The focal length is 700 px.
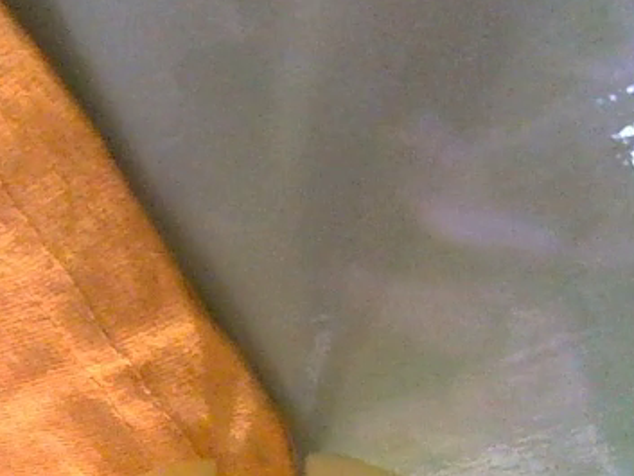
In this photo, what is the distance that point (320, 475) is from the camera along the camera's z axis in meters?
0.084

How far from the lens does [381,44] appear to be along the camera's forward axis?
0.070 metres

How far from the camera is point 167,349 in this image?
0.289ft

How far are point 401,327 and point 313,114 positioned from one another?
0.094 feet

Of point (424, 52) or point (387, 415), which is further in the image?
point (387, 415)

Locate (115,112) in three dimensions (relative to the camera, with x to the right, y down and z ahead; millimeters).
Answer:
(-22, -14, 75)

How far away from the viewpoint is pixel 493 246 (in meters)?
0.080

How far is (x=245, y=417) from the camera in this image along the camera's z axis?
0.092m

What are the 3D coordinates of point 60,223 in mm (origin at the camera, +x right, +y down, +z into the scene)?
(-31, -2, 81)

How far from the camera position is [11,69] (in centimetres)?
7.3

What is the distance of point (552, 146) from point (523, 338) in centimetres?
2.4

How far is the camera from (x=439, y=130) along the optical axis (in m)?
0.074

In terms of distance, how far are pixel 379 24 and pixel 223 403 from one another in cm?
5.1

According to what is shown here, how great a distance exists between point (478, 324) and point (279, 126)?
1.31 inches

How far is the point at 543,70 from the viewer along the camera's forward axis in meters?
0.070

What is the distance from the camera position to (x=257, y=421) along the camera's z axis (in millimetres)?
92

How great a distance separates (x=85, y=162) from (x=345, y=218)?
30 mm

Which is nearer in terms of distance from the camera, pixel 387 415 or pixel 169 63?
pixel 169 63

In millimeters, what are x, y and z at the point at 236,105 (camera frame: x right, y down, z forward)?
(-9, -14, 74)

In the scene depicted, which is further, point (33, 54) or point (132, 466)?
point (132, 466)

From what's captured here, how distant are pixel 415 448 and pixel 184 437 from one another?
0.031m
